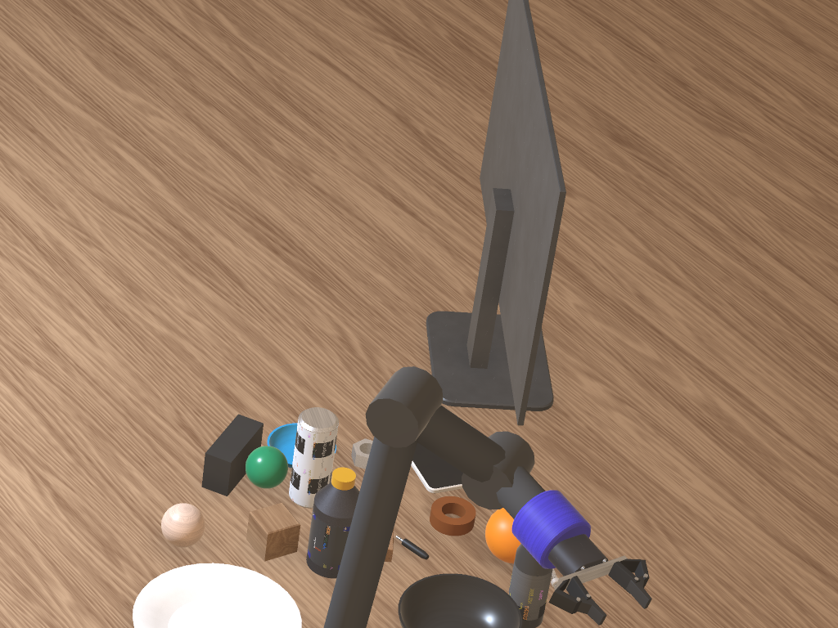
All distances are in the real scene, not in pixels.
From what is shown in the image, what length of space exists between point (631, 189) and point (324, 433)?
1.005 metres

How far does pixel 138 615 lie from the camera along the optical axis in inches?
139.28

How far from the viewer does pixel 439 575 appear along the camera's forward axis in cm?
363.1

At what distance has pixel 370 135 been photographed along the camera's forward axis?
4.563m

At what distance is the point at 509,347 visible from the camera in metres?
3.894

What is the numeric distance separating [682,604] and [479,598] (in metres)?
0.278

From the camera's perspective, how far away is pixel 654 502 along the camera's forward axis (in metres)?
3.884

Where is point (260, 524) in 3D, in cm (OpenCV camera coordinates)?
(-20.3, 27.0, 366.8)

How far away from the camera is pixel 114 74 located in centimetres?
461.7

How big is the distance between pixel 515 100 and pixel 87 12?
1065 millimetres

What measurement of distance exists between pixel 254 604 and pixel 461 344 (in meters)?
0.660

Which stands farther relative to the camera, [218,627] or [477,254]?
[477,254]

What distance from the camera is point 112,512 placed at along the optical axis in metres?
3.725

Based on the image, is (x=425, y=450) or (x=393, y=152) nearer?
(x=425, y=450)

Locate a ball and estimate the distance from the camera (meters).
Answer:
[266,467], 3.768 meters

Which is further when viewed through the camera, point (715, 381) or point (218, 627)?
point (715, 381)

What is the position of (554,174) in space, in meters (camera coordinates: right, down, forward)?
(0.171, -0.177, 3.622)

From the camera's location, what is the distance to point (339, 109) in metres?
4.615

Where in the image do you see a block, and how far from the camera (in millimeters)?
[231,455], 3761 millimeters
